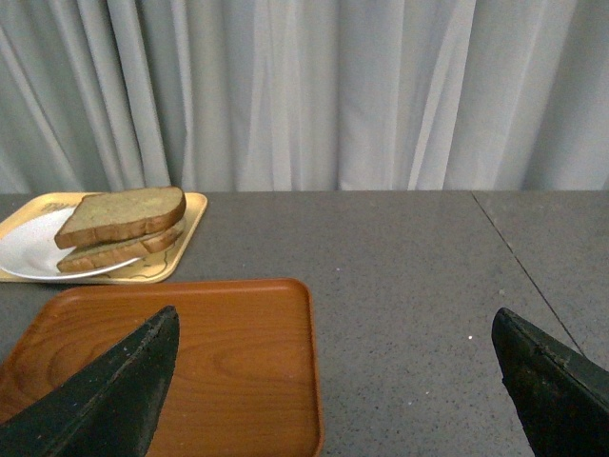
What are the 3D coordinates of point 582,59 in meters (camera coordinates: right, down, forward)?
(0.420, -0.263, 0.568)

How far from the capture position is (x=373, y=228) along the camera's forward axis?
58.6 cm

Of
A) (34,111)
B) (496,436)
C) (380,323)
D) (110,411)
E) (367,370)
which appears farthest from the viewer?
(34,111)

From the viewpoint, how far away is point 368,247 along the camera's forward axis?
54.4 centimetres

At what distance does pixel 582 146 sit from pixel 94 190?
86.0 centimetres

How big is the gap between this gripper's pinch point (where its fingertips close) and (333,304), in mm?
353

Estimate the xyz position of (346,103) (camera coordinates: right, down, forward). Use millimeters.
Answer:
(65, -202, 590)

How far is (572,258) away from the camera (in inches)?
20.41

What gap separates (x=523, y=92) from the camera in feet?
1.915

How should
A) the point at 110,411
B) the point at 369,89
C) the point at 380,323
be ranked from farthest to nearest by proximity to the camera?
the point at 369,89 > the point at 380,323 > the point at 110,411

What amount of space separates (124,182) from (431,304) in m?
0.561

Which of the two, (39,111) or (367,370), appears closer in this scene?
(367,370)

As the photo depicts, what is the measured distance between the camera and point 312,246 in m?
0.548

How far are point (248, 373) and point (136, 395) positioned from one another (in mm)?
308

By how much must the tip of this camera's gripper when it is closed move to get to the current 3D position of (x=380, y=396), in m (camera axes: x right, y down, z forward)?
(0.062, 0.128, 0.248)

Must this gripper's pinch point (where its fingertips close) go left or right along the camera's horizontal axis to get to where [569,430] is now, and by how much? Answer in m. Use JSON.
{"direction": "right", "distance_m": 0.044}

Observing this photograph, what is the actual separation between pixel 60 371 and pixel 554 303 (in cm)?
54.8

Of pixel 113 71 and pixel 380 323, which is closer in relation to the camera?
pixel 380 323

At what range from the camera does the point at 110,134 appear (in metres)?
0.632

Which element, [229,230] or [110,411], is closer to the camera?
[110,411]

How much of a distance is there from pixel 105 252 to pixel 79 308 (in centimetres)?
7.2

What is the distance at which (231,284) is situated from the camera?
18.41 inches

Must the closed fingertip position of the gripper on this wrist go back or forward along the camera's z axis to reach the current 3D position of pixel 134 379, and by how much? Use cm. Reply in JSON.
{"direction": "back", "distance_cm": 2.3}

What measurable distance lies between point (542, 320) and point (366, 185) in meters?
0.348

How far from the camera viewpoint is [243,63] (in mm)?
557

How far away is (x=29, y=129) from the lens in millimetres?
639

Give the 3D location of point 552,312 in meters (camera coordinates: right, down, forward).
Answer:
(0.286, 0.092, 0.434)
